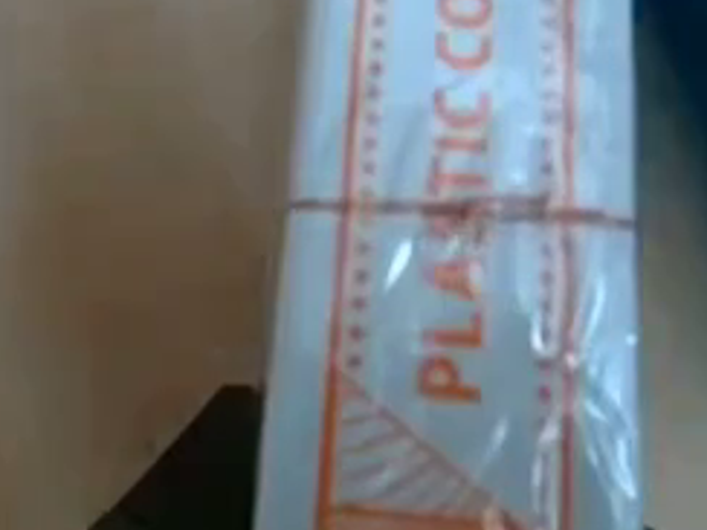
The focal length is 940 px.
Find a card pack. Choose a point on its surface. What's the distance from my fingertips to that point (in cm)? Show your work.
Where the fingertips would meet: pixel (341, 430), depth ≈ 10.9 cm
Card pack: pixel (465, 207), depth ≈ 6.2 cm
Forward = object depth − fingertip depth = 6.2 − 10.9 = -4.7 cm
Right of the fingertips ≈ 0.4 cm
Down from the fingertips ≈ -2.3 cm
Distance = √(forward² + right² + down²) = √((-4.7)² + 0.4² + (-2.3)²) = 5.2 cm
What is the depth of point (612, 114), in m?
0.064
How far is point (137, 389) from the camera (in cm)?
12.1
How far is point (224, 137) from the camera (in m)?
0.130
